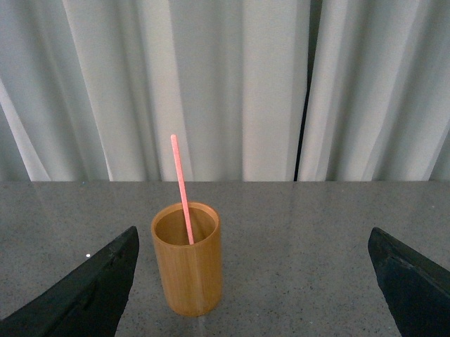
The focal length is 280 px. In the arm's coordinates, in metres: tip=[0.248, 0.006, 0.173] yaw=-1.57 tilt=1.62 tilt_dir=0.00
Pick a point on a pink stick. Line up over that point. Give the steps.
Pink stick: at (174, 138)
Going straight down, the gripper lands: below the image
Offset right in the image ≈ -0.074 m
Offset up in the image ≈ 0.251 m
Image right, in the arm's axes = (cos(yaw), sin(yaw)) = (cos(-1.57), sin(-1.57)) = (0.001, -1.000)
Image up, in the arm's axes = (-sin(yaw), cos(yaw)) = (1.000, 0.001)
Move = offset right · image right + offset up · image up = -0.074 · (0.001, -1.000) + 0.251 · (1.000, 0.001) = (0.251, 0.074) m
Goal = tip + move = (0.248, 0.006) + (0.251, 0.074) = (0.499, 0.080) m
Distance to move = √(0.251² + 0.074²) = 0.262 m
Lined up to begin with (within 0.02 m)? 0.262 ≥ 0.02, so no
